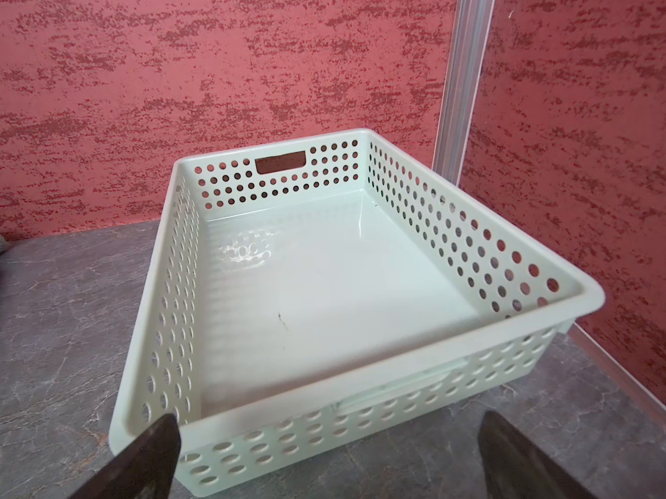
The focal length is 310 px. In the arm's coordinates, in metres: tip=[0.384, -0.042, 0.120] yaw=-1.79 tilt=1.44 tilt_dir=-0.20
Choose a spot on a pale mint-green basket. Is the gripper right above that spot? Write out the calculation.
Pale mint-green basket: pixel (317, 293)
Going straight down, the gripper lands: below the picture
Error right in the picture ≈ -0.017 m
Error up in the picture ≈ 0.181 m
Picture right, in the arm's axes = (cos(yaw), sin(yaw)) = (cos(-1.79), sin(-1.79)) = (-0.217, -0.976)
Picture up, in the arm's axes = (-sin(yaw), cos(yaw)) = (0.976, -0.217)
Move = error right × picture right + error up × picture up = -0.017 × (-0.217, -0.976) + 0.181 × (0.976, -0.217) = (0.180, -0.023) m
Goal = tip + move = (0.384, -0.042) + (0.180, -0.023) = (0.564, -0.065) m
Length of the move = √(0.180² + (-0.023)²) = 0.181 m
Lined up (within 0.02 m)? 0.181 ≥ 0.02, so no
